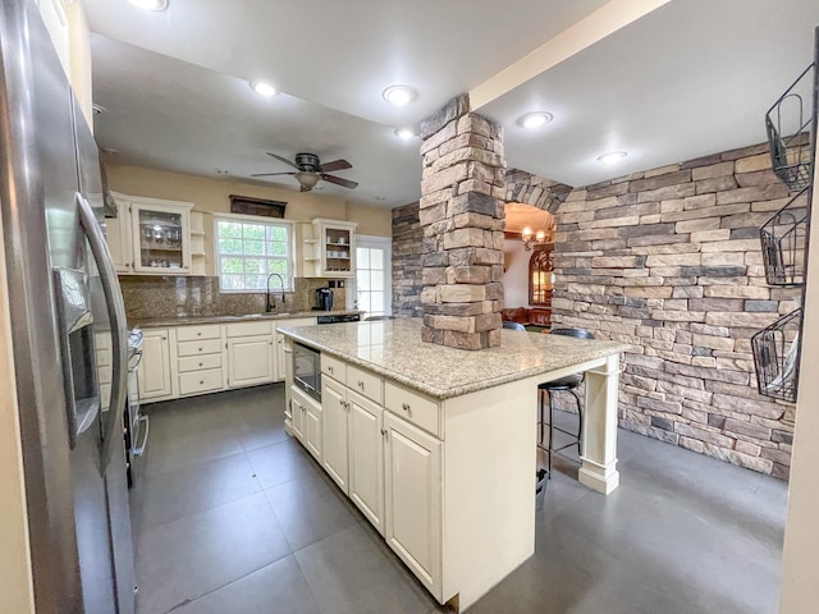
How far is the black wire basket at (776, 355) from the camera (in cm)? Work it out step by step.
Opposite edges: (794, 309), (788, 402)
Physical size ≈ 28.0 cm
Apparent size = √((794 - 788)² + (402 - 309)²) = 93 px
Focal length ≈ 340 px
Depth = focal length × physical size / apparent size = 340 × 28.0 / 93 = 102.4 cm
